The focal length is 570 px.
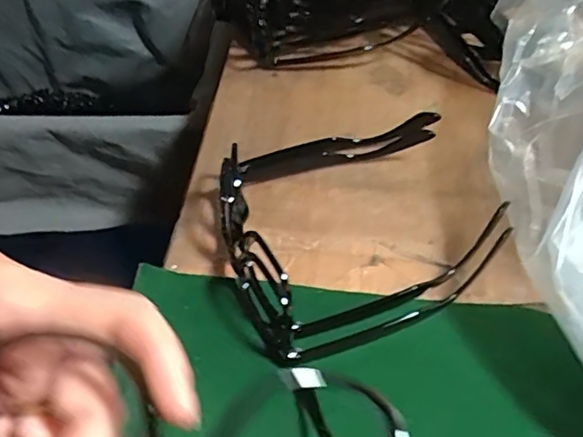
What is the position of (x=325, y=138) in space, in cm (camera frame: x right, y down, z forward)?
(2.5, -5.9, 42.3)

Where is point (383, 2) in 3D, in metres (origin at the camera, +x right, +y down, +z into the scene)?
(0.076, -0.180, 0.475)

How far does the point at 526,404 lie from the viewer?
0.304 m

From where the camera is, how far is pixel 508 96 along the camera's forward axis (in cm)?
37.7

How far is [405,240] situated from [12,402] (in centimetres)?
25.8

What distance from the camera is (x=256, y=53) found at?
0.501 meters

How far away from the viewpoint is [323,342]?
32.1 centimetres

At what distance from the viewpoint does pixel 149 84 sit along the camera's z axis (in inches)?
39.51

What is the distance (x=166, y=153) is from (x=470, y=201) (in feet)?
1.017

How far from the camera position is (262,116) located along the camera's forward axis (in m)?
0.448

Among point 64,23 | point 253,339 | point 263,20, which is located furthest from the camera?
point 64,23

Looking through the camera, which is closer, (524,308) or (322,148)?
(524,308)

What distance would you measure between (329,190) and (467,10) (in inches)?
8.02

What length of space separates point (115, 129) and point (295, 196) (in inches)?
10.23

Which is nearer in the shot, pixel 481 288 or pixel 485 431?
pixel 485 431

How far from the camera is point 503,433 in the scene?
0.295 metres

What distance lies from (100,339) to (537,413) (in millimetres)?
238

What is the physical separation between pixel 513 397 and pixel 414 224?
0.126 metres

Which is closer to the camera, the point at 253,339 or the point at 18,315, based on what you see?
the point at 18,315

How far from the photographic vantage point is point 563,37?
1.341 ft

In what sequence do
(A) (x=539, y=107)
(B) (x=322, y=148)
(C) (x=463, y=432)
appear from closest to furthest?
(C) (x=463, y=432) → (A) (x=539, y=107) → (B) (x=322, y=148)

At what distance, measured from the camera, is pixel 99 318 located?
0.170m

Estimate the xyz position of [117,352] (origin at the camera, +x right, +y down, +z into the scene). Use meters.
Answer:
(-0.051, 0.039, 0.163)
